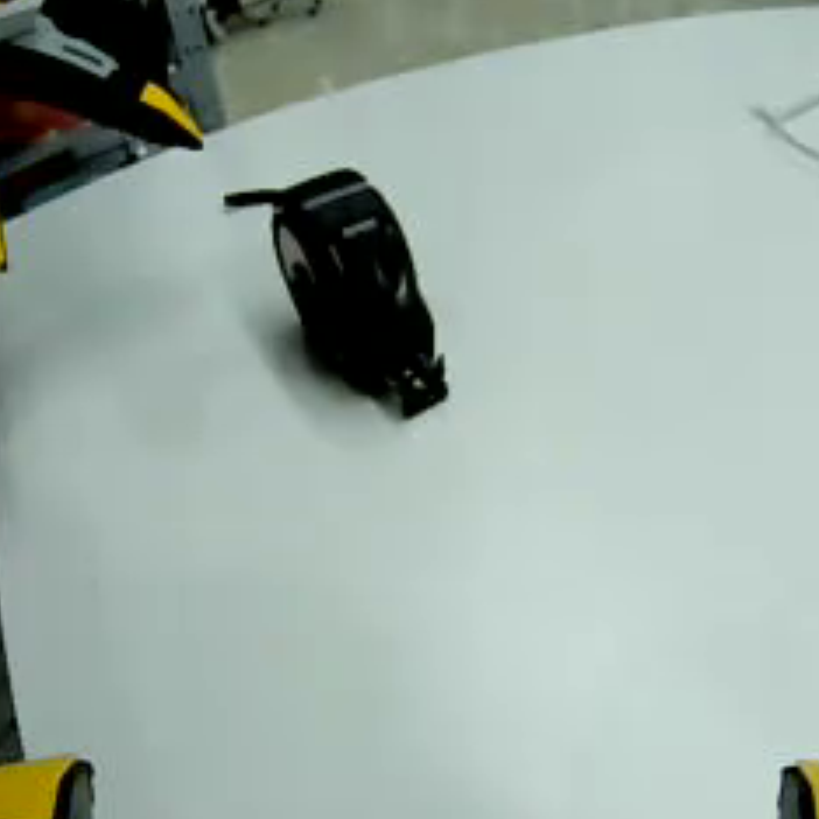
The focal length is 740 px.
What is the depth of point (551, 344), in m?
0.349
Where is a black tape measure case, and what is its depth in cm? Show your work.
Position in the image: (337, 239)
Edge pixels: (296, 187), (427, 407)
Size in the image = sqrt((427 - 296)^2 + (407 - 187)^2) = 256 px
Actual size: about 11.3 cm
Depth = focal length * actual size / size in the image = 740 * 11.3 / 256 = 32.7 cm
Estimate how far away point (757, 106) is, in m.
0.561
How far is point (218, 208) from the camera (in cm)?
49.2
